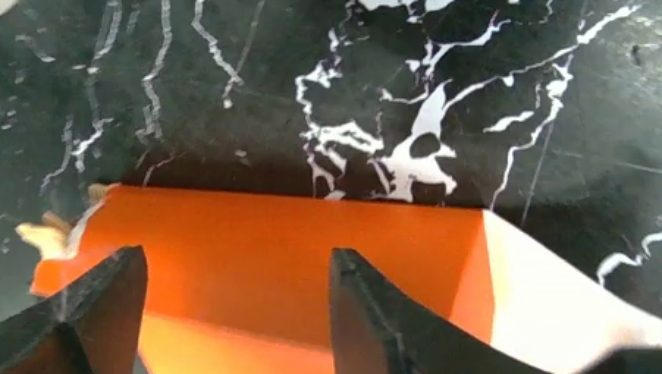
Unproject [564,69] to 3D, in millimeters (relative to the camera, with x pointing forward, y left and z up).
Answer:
(147, -51, 26)

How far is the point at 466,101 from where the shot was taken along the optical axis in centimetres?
16.0

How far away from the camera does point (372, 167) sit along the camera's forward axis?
183 millimetres

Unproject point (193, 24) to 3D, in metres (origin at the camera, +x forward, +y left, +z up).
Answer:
(0.172, 0.038, 0.045)

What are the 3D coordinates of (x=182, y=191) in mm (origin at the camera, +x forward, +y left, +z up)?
(211, 50, -1)

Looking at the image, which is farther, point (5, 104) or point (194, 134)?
point (5, 104)

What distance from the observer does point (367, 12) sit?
154 mm

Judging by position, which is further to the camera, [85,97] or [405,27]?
[85,97]

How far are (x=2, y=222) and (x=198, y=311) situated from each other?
0.517ft

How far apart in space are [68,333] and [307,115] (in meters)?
0.10

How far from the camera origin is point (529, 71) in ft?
0.49

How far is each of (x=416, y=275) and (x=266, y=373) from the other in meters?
0.05

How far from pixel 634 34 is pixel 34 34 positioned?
6.61 inches

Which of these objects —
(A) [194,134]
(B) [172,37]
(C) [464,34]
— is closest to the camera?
(C) [464,34]

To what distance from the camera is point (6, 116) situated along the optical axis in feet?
0.74

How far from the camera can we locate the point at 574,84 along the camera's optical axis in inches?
5.84

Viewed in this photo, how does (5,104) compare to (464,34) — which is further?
(5,104)

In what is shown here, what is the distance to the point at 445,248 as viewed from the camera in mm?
169

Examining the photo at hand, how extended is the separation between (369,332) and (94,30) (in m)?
0.14

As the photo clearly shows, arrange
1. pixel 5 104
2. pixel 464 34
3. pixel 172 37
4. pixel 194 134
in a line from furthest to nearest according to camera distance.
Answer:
pixel 5 104 > pixel 194 134 > pixel 172 37 > pixel 464 34

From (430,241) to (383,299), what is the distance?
2.63 inches

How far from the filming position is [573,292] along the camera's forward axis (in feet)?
0.61

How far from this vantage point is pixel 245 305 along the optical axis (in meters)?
0.16
